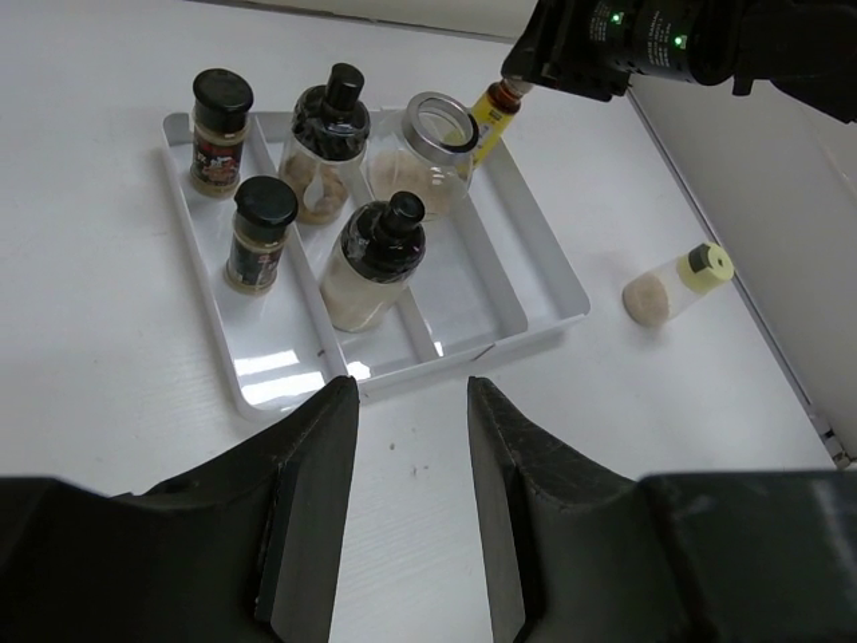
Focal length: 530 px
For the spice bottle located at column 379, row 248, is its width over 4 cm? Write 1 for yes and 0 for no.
1
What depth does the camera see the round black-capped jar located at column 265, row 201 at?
34.4 cm
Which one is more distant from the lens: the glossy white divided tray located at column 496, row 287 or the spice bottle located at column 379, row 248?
The glossy white divided tray
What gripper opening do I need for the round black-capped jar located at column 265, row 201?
3.6 cm
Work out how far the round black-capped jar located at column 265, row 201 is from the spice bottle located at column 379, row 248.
8.1 cm
